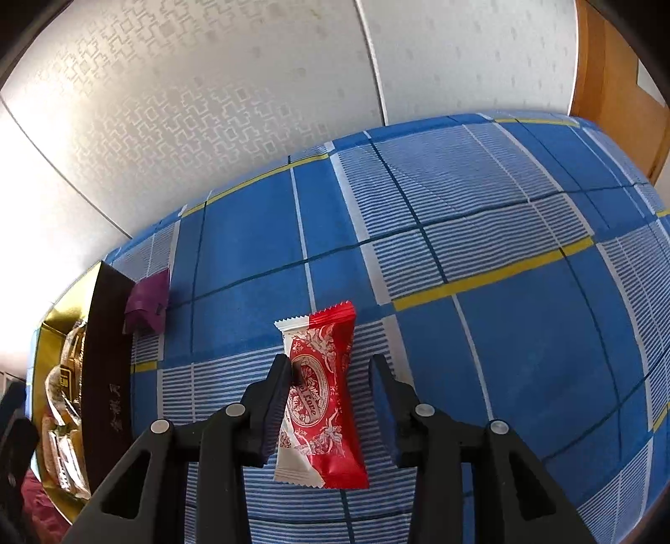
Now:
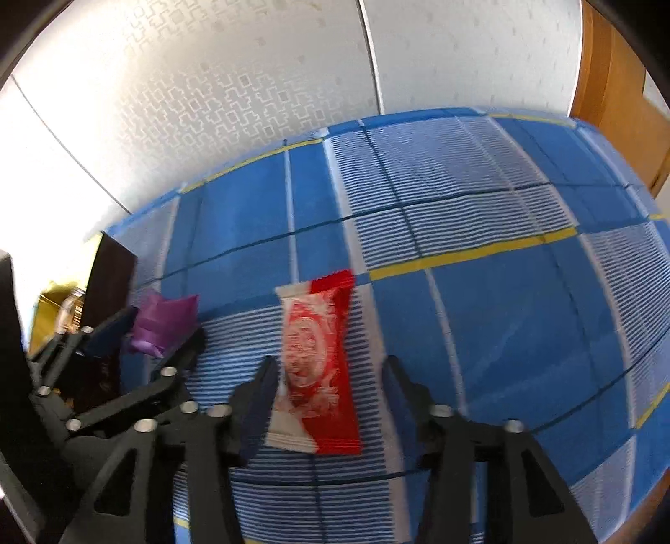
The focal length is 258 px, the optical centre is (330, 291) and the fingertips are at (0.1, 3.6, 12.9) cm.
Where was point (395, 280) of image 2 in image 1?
[421, 310]
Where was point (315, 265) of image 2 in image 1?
[332, 296]
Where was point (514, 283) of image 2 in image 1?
[540, 304]
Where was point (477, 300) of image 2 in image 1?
[505, 326]
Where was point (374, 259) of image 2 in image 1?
[397, 287]
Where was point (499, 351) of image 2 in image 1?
[528, 377]
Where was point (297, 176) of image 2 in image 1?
[305, 196]
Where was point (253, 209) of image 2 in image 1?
[260, 234]
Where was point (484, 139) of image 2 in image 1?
[495, 147]
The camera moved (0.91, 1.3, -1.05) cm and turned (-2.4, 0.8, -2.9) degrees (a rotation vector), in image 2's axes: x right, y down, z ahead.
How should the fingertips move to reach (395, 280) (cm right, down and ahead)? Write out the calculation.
Same point in image 1: (421, 310)
Lens distortion: small
With the camera's turn undone = (421, 310) rotated by (2.4, -0.8, 2.9) degrees = (416, 304)
Parallax in y = 304 − 280 = 24 px
Pixels from centre = 304 − 291 = 13 px
Depth = (focal length × move down − pixels from centre × move ahead) ÷ parallax = (258 × 1.3 − 13 × (-1.05)) ÷ 24 = (335.4 − (-13.65)) ÷ 24 = 349.05 ÷ 24 = 14.5 cm
Right of the camera = (x − centre x) × depth ÷ focal length = (395 − 330) × 14.5 ÷ 258 = 3.7 cm
Down from the camera = (y − centre y) × depth ÷ focal length = (280 − 291) × 14.5 ÷ 258 = -0.6 cm
From the fingertips = (right, down, depth) − fingertips = (3.7, -0.6, 14.5) − (0.1, 3.6, 12.9) = (3.6, -4.2, 1.6) cm
Is that point where the fingertips would close? no
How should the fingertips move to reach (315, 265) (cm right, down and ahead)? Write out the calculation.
Same point in image 1: (332, 296)
Lens distortion: small
With the camera's turn undone = (332, 296) rotated by (2.4, -0.8, 2.9) degrees = (328, 285)
Parallax in y = 285 − 265 = 20 px
Pixels from centre = 285 − 291 = -6 px
Depth = (focal length × move down − pixels from centre × move ahead) ÷ parallax = (258 × 1.3 − (-6) × (-1.05)) ÷ 20 = (335.4 − 6.3) ÷ 20 = 329.1 ÷ 20 = 16.5 cm
Right of the camera = (x − centre x) × depth ÷ focal length = (315 − 330) × 16.5 ÷ 258 = -1.0 cm
Down from the camera = (y − centre y) × depth ÷ focal length = (265 − 291) × 16.5 ÷ 258 = -1.7 cm
From the fingertips = (right, down, depth) − fingertips = (-1.0, -1.7, 16.5) − (0.1, 3.6, 12.9) = (-1.1, -5.3, 3.6) cm
Is that point where the fingertips would close? no
